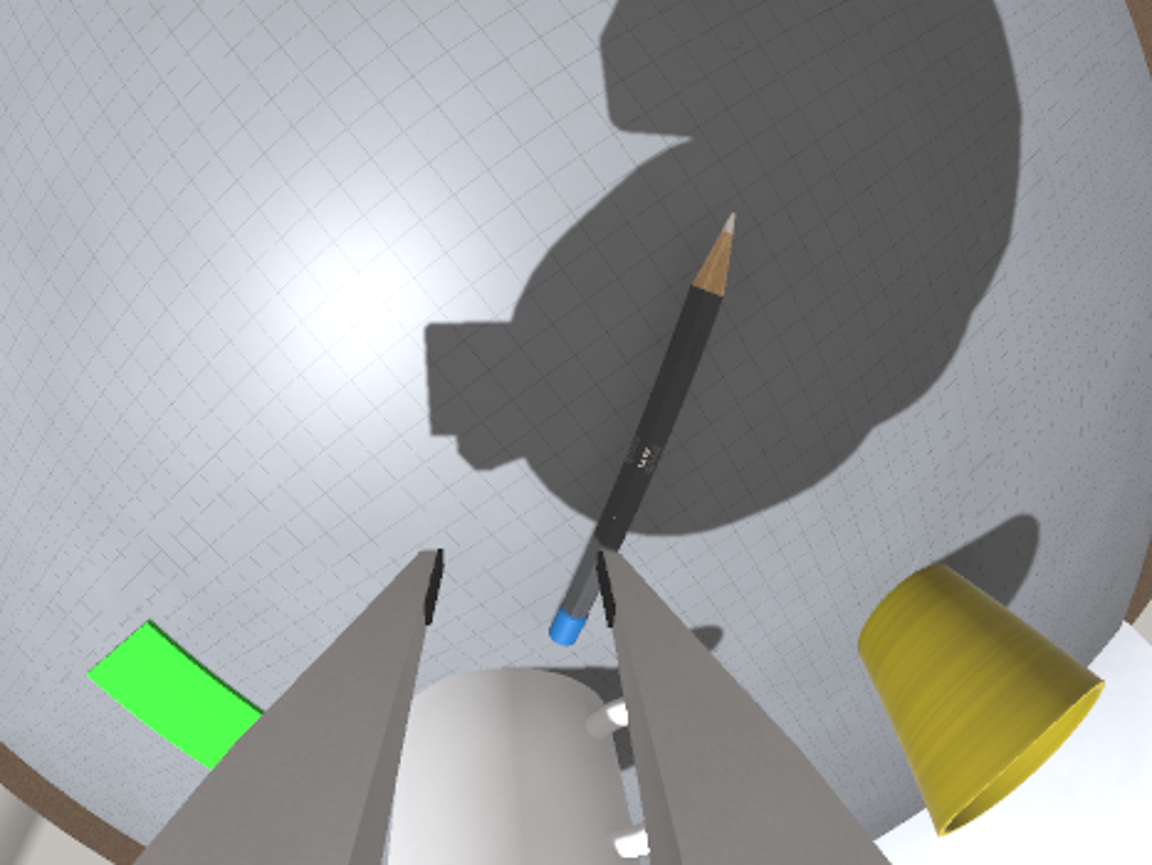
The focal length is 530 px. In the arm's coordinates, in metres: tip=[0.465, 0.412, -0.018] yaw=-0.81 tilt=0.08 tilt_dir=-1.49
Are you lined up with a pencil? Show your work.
Pencil: at (648, 433)
Spot straight below the gripper: (512, 474)
Offset right in the image ≈ 0.034 m
Offset up in the image ≈ 0.015 m
Image right, in the arm's axes = (cos(yaw), sin(yaw)) = (cos(-0.81), sin(-0.81)) = (0.689, -0.724)
Image up, in the arm's axes = (-sin(yaw), cos(yaw)) = (0.724, 0.689)
Move = offset right × image right + offset up × image up = 0.034 × (0.689, -0.724) + 0.015 × (0.724, 0.689) = (0.034, -0.014) m
New position = tip + move = (0.465, 0.412) + (0.034, -0.014) = (0.499, 0.398) m
Length of the move = √(0.034² + (-0.014)²) = 0.037 m
Lined up (within 0.02 m)? 0.037 ≥ 0.02, so no
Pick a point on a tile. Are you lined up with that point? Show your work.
Tile: at (174, 695)
Spot straight below the gripper: (512, 474)
Offset right in the image ≈ -0.147 m
Offset up in the image ≈ -0.113 m
Image right, in the arm's axes = (cos(yaw), sin(yaw)) = (cos(-0.81), sin(-0.81)) = (0.689, -0.724)
Image up, in the arm's axes = (-sin(yaw), cos(yaw)) = (0.724, 0.689)
Move = offset right × image right + offset up × image up = -0.147 × (0.689, -0.724) + (-0.113) × (0.724, 0.689) = (-0.183, 0.029) m
New position = tip + move = (0.465, 0.412) + (-0.183, 0.029) = (0.282, 0.441) m
Length of the move = √((-0.183)² + 0.029²) = 0.185 m
Lined up (within 0.02 m)? 0.185 ≥ 0.02, so no
